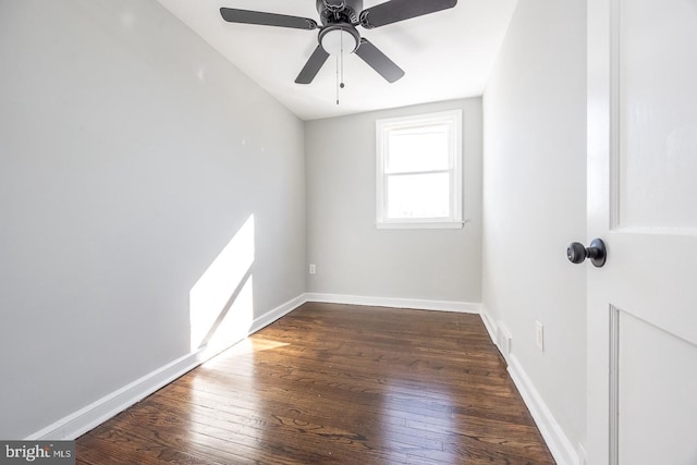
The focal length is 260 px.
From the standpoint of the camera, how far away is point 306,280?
3.44m

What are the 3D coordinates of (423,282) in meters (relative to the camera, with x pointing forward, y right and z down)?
(3.04, 0.87, 0.58)

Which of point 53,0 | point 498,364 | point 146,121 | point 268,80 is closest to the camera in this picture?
point 53,0

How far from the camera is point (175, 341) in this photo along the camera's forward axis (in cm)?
170

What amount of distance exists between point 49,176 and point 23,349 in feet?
2.37

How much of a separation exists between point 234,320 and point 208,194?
1.06m

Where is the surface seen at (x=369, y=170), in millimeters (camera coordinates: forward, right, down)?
(3184, 260, -759)

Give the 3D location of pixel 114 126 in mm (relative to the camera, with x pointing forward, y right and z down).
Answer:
(1372, -1232, -557)

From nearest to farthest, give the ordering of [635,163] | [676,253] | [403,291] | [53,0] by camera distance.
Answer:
[676,253] < [635,163] < [53,0] < [403,291]

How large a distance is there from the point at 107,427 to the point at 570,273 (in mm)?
2204

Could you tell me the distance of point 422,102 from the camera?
9.64 ft

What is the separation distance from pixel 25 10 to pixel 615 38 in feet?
6.74

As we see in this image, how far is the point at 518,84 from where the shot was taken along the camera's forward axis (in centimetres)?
156

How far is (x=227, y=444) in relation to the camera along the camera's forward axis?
116 cm

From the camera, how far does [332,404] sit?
141cm

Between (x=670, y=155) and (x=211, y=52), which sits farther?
(x=211, y=52)

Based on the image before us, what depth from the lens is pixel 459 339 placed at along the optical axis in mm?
2213

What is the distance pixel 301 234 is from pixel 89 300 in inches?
85.8

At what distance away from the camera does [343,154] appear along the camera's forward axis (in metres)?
3.27

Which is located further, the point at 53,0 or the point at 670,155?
the point at 53,0

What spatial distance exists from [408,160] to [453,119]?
0.64 m

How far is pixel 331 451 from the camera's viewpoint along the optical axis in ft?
3.67

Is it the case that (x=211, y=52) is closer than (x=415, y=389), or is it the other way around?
(x=415, y=389)
